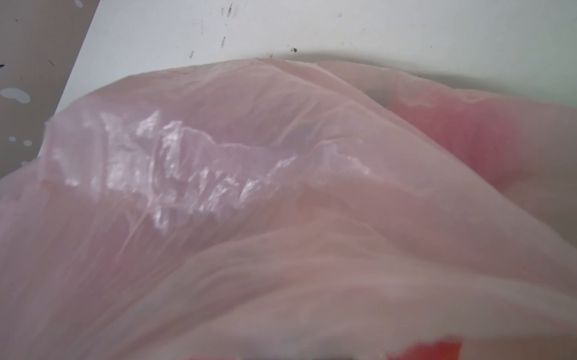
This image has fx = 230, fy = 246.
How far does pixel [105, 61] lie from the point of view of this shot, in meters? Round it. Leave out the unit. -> 0.31
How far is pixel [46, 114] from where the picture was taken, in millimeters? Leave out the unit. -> 370
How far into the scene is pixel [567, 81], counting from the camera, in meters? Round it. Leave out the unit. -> 0.14
